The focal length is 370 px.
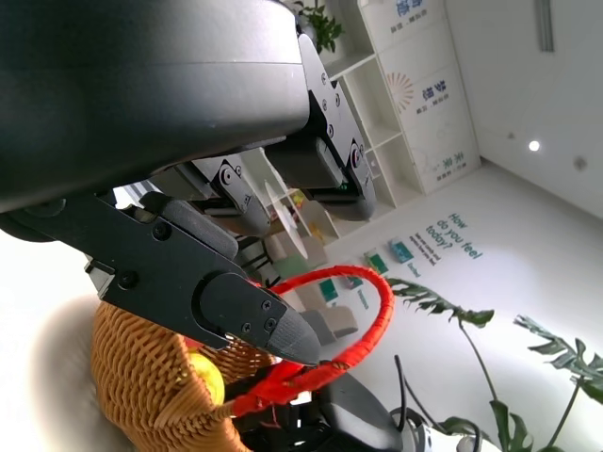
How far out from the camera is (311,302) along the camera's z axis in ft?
11.137

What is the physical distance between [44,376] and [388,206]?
4.208m

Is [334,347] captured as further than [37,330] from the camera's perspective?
Yes

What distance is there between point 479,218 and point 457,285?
79.2 cm

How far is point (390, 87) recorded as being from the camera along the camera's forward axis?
3576mm

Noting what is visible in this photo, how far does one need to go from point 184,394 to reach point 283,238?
9.790 feet

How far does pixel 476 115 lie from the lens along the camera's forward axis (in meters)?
3.720

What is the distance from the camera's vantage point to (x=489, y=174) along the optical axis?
3890 mm

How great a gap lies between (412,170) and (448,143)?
1.501 ft

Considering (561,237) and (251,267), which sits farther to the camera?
(251,267)

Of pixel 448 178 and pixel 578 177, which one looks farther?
pixel 448 178

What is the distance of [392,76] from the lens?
3.541 m

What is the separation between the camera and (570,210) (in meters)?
3.117

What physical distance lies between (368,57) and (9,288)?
3.630 m

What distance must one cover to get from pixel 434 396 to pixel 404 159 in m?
2.423

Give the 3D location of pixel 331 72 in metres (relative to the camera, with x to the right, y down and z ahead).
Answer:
(0.232, -1.461, 3.526)

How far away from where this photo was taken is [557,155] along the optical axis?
2.971 metres

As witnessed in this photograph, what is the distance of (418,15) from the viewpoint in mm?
3331

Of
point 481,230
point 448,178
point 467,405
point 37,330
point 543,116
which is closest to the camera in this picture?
point 37,330

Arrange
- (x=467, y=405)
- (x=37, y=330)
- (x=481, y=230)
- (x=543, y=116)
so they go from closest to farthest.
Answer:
(x=37, y=330)
(x=467, y=405)
(x=543, y=116)
(x=481, y=230)

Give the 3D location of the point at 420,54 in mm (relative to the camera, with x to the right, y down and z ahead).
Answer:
(1071, -1618, 3486)

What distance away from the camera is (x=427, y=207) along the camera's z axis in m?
3.988

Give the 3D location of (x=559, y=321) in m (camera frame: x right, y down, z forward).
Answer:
(1.734, 0.657, 2.539)
